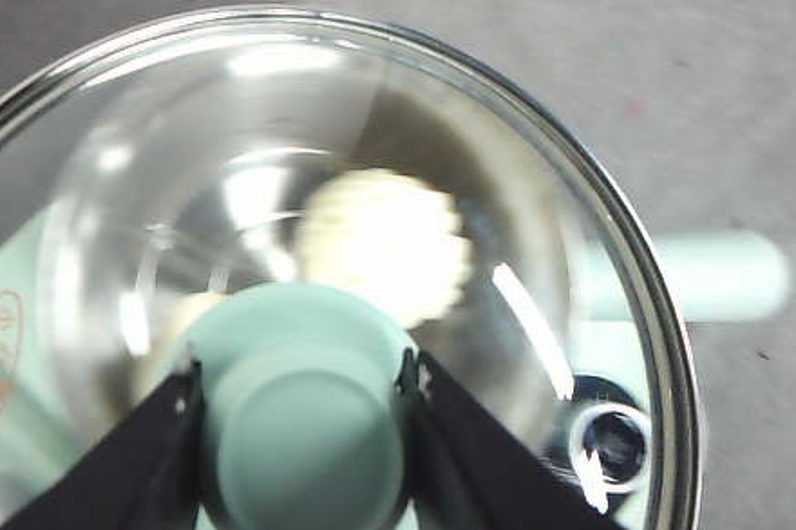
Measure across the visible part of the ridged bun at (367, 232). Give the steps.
True size: about 3.9 cm
Endpoints: (308, 205), (467, 278)
Size in the image = sqrt((467 - 308)^2 + (278 - 205)^2) = 175 px
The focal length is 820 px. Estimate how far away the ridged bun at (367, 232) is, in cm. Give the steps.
Distance from the camera = focal length * true size / size in the image = 820 * 3.9 / 175 = 18.3 cm
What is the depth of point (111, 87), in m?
0.163
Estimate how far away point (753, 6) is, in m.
0.436
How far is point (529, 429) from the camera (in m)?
0.171
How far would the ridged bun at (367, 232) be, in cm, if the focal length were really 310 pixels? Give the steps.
Distance from the camera = focal length * true size / size in the image = 310 * 3.9 / 175 = 6.9 cm
